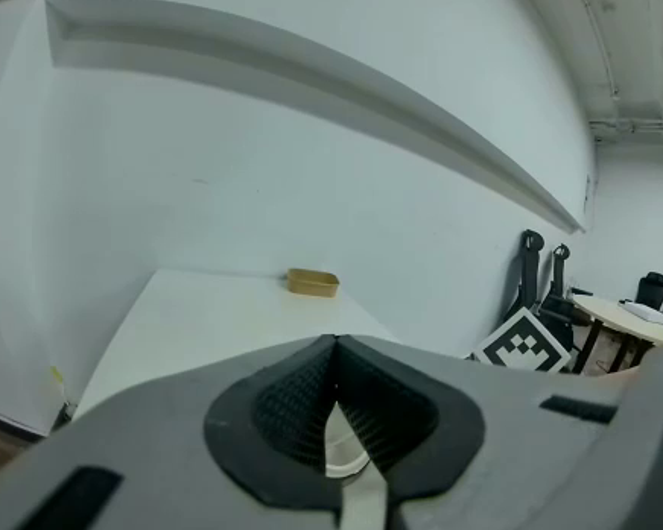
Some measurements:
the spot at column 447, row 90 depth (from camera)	2.2 ft
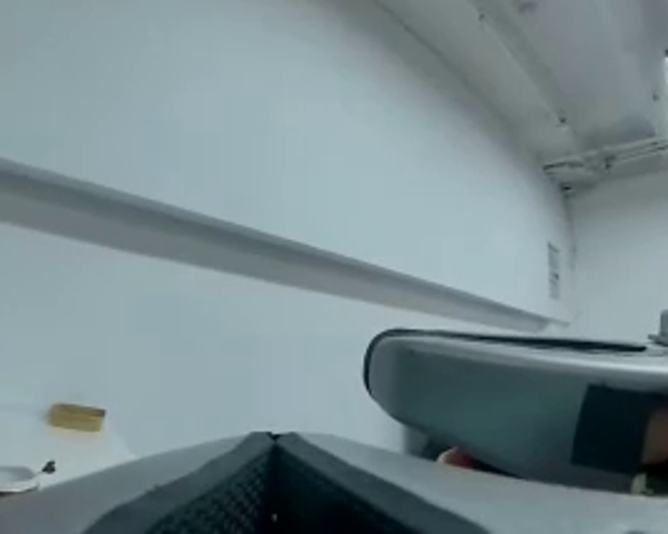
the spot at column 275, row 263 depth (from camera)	5.2 ft
